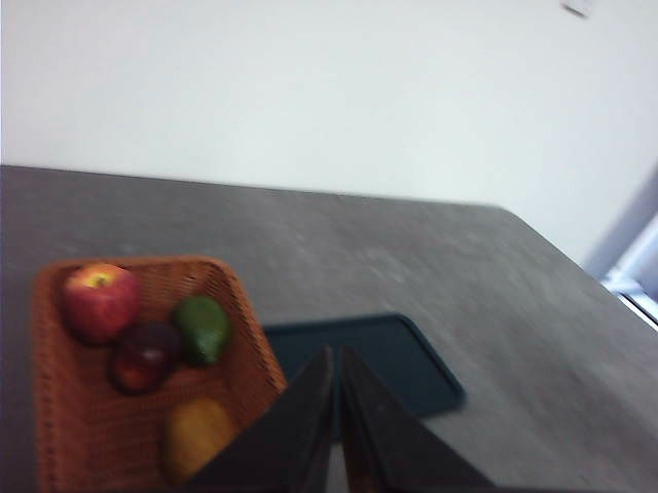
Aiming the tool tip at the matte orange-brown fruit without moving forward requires 4 inches to the left and 8 inches down.
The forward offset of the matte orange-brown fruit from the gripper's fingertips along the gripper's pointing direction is 7 inches.
